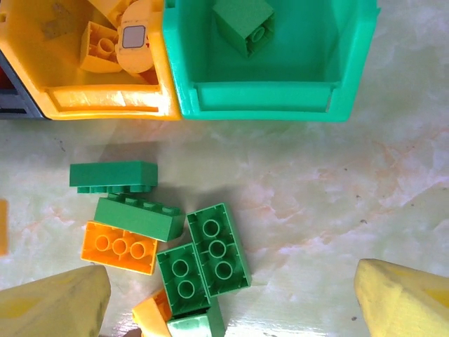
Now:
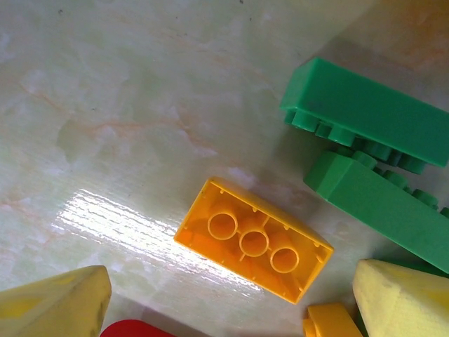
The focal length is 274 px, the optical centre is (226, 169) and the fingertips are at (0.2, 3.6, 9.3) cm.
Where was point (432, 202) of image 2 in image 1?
[141, 204]
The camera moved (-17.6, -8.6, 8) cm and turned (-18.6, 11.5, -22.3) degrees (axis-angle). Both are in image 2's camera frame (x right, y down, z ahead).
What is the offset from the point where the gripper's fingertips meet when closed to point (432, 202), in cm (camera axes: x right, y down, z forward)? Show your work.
In image 1: (141, 204)
Lens distortion: small
Corrected for the turn = (141, 204) rotated by (18.6, -11.5, 22.3) degrees = (83, 64)
Disparity in x = 83 − 432 = -349 px
Pixels from centre = 83 − 226 = -143 px
Depth = (focal length × move right − pixels from centre × move ahead) ÷ disparity = (274 × (-17.6) − (-143) × 8) ÷ (-349) = (-4822.4 − (-1144)) ÷ (-349) = -3678.4 ÷ (-349) = 10.5 cm
Right of the camera = (x − centre x) × depth ÷ focal length = (432 − 226) × 10.5 ÷ 274 = 7.9 cm
Down from the camera = (y − centre y) × depth ÷ focal length = (202 − 169) × 10.5 ÷ 274 = 1.3 cm
Offset = (right, down, depth) − fingertips = (7.9, 1.3, 10.5) − (0.2, 3.6, 9.3) = (7.7, -2.3, 1.2) cm
Between the fingers? no
